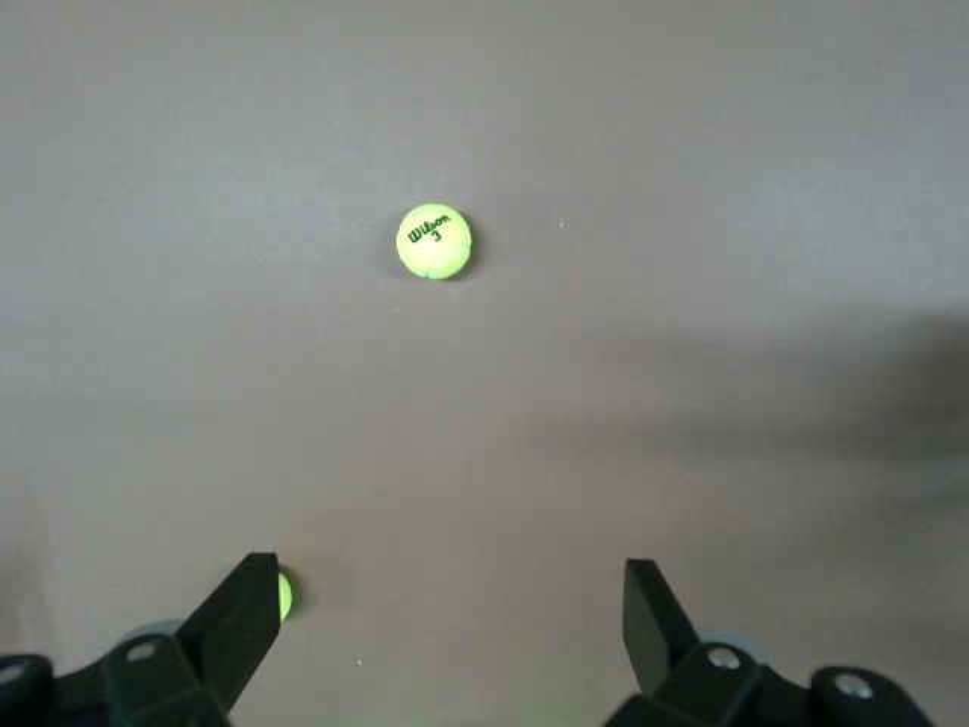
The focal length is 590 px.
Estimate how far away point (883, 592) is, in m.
0.625
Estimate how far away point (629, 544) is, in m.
0.627
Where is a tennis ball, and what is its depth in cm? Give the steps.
Pixel: (435, 234)
Edge pixels: (397, 242), (470, 242)
Apparent size = 470 - 397 = 73 px
Physical size ~ 6.6 cm
Depth = focal length * physical size / apparent size = 590 * 6.6 / 73 = 53.3 cm
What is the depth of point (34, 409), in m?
0.627
